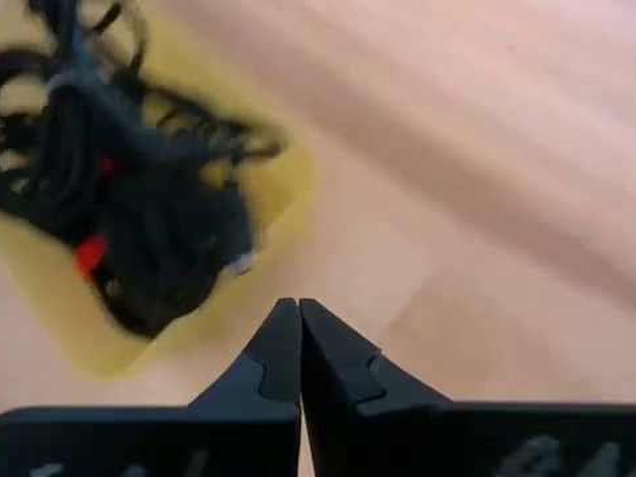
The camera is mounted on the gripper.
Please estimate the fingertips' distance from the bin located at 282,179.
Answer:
From the fingertips, the distance to the bin located at 282,179 comes to 14.3 centimeters.
